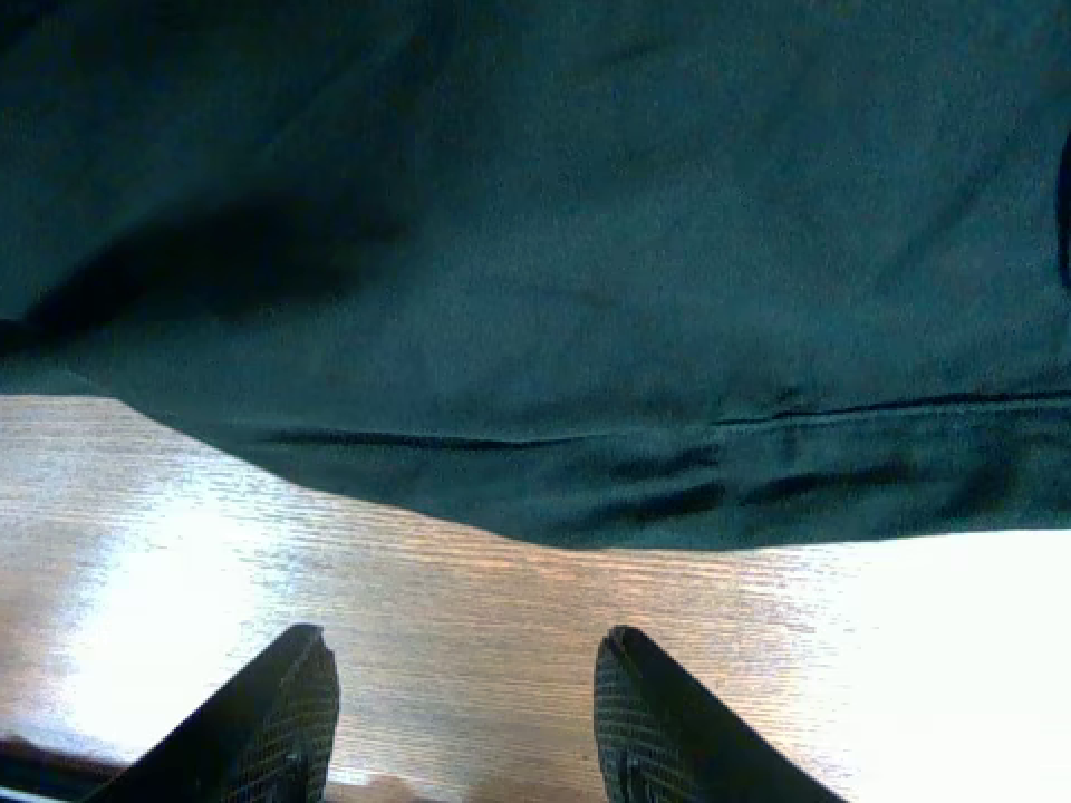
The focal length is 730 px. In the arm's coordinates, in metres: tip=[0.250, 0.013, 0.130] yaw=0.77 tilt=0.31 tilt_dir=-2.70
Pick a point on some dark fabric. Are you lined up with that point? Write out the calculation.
Dark fabric: at (643, 271)
Where the gripper would land: (591, 391)
Offset right in the image ≈ 0.012 m
Offset up in the image ≈ 0.034 m
Image right, in the arm's axes = (cos(yaw), sin(yaw)) = (cos(0.77), sin(0.77)) = (0.718, 0.696)
Image up, in the arm's axes = (-sin(yaw), cos(yaw)) = (-0.696, 0.718)
Move = offset right · image right + offset up · image up = 0.012 · (0.718, 0.696) + 0.034 · (-0.696, 0.718) = (-0.015, 0.033) m
New position = tip + move = (0.250, 0.013) + (-0.015, 0.033) = (0.235, 0.046) m
Length of the move = √((-0.015)² + 0.033²) = 0.036 m
Lined up (within 0.02 m)? 0.036 ≥ 0.02, so no
